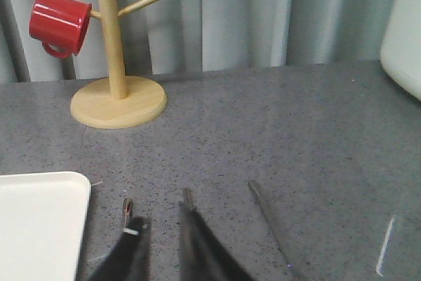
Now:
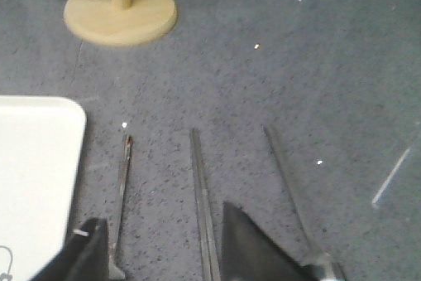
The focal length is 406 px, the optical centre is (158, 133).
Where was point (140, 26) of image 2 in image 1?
[135, 111]
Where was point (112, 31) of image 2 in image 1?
[111, 117]
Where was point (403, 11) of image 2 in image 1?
[361, 82]
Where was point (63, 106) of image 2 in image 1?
[70, 177]
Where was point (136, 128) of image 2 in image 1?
[136, 193]
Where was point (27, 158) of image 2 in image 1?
[39, 224]
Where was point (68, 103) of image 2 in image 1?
[75, 174]
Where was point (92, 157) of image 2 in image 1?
[96, 218]
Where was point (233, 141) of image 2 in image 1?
[221, 196]
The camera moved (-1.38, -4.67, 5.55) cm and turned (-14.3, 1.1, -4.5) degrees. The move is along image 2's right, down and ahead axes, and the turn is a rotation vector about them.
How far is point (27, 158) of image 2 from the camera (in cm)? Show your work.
Same point in image 1: (39, 224)
Lens distortion: small
Without the rotation = (39, 224) rotated by (14.3, -1.1, 4.5) degrees = (30, 112)
Parallax in y = 112 − 158 = -46 px
Pixels from centre = 112 − 133 = -21 px
Depth = (focal length × move down − pixels from centre × move ahead) ÷ parallax = (406 × (-4.67) − (-21) × 5.55) ÷ (-46) = (-1896.02 − (-116.55)) ÷ (-46) = -1779.47 ÷ (-46) = 38.7 cm
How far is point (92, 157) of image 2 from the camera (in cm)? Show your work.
Same point in image 1: (96, 218)
Lens distortion: small
Without the rotation = (96, 218) rotated by (14.3, -1.1, 4.5) degrees = (87, 110)
Parallax in y = 110 − 157 = -47 px
Pixels from centre = 110 − 133 = -23 px
Depth = (focal length × move down − pixels from centre × move ahead) ÷ parallax = (406 × (-4.67) − (-23) × 5.55) ÷ (-47) = (-1896.02 − (-127.65)) ÷ (-47) = -1768.37 ÷ (-47) = 37.6 cm
